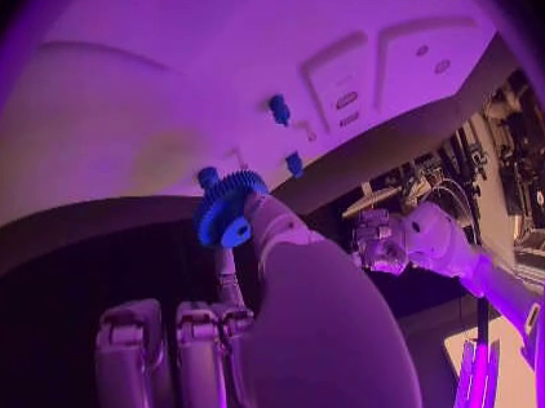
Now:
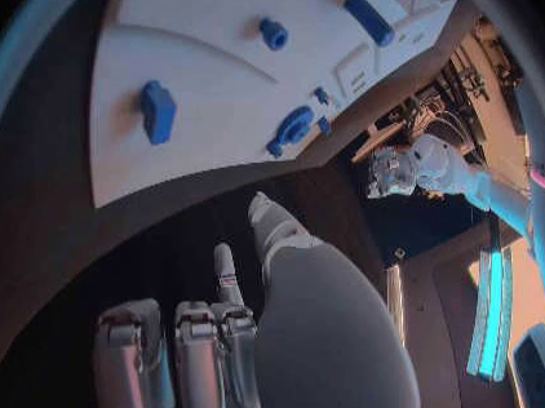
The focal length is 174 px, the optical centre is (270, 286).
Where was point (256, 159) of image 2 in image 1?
[183, 194]
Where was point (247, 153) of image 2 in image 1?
[160, 184]
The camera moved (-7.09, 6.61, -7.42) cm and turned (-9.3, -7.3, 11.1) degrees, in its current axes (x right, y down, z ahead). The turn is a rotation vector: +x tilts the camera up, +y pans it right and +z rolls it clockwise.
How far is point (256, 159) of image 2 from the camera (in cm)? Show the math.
Same point in image 1: (183, 194)
Lens distortion: too large to triangulate
Depth ≈ 24.5 cm
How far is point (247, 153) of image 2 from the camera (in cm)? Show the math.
Same point in image 1: (160, 184)
Lens distortion: too large to triangulate
Depth ≈ 21.0 cm
